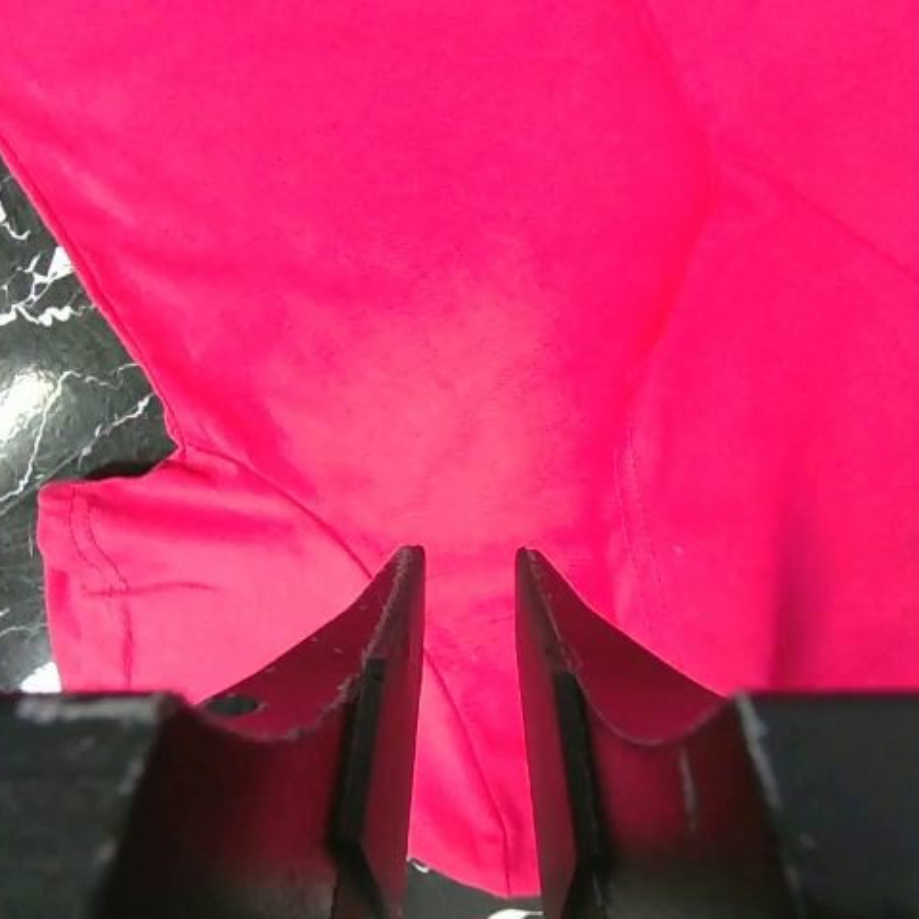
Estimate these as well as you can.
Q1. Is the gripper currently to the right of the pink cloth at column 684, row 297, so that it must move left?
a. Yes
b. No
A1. b

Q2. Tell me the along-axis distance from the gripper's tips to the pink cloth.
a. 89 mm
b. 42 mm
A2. a

